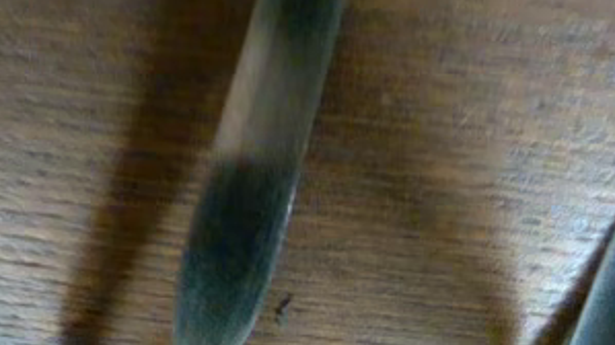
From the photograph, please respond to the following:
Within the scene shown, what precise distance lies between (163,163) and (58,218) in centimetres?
1.7

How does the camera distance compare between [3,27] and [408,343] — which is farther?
[408,343]

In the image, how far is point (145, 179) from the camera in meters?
0.088

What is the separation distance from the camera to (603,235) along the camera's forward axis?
0.092 metres

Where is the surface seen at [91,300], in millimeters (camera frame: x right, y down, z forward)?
(-31, 19, 96)

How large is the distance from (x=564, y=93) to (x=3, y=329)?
0.086 m

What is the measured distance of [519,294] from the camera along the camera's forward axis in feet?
0.315

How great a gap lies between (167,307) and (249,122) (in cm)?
3.2

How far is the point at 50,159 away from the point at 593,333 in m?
0.081

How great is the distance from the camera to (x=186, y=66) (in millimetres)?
81

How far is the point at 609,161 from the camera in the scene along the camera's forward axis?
8.7 centimetres

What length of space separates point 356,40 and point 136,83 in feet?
0.090

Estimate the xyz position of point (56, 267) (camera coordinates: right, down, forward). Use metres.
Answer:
(-0.036, 0.014, 0.094)

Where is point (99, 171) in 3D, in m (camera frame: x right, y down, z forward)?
(-0.027, 0.000, 0.087)

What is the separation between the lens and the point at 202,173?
0.088m

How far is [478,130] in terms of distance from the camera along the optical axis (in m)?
0.085

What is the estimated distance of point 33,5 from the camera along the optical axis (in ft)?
0.257

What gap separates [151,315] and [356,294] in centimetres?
3.0

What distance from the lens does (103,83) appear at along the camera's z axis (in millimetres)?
82
